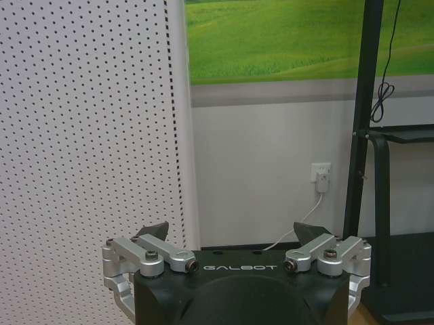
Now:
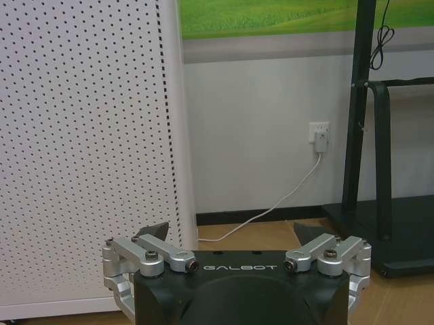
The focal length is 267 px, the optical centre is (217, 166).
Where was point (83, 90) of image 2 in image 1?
[100, 166]
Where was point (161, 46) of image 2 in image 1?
[174, 127]
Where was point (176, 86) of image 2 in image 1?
[187, 161]
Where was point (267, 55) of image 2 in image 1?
[272, 100]
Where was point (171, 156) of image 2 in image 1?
[181, 224]
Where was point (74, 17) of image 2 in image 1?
[93, 102]
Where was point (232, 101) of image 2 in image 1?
[237, 143]
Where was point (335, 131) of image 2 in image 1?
[336, 171]
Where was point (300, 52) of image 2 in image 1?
[303, 97]
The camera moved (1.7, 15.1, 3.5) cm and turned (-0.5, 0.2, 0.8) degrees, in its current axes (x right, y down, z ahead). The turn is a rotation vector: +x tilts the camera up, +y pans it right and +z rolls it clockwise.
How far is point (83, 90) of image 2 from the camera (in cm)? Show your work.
Match in image 1: (100, 166)
Lens distortion: small
Corrected for the turn = (100, 166) rotated by (0.5, -0.2, -0.8) degrees = (99, 165)
Parallax in y = 165 - 90 = 75 px
Pixels from centre = 165 - 166 = -1 px
Depth = (focal length × move down - pixels from centre × move ahead) / parallax = (267 × 15.1 - (-1) × 3.5) / 75 = (4031.7 - (-3.5)) / 75 = 4035.2 / 75 = 53.8 cm
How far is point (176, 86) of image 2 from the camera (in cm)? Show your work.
Match in image 1: (187, 161)
Lens distortion: small
Corrected for the turn = (187, 161) rotated by (0.5, -0.2, -0.8) degrees = (186, 159)
Parallax in y = 159 - 86 = 73 px
Pixels from centre = 159 - 166 = -7 px
Depth = (focal length × move down - pixels from centre × move ahead) / parallax = (267 × 15.1 - (-7) × 3.5) / 73 = (4031.7 - (-24.5)) / 73 = 4056.2 / 73 = 55.6 cm
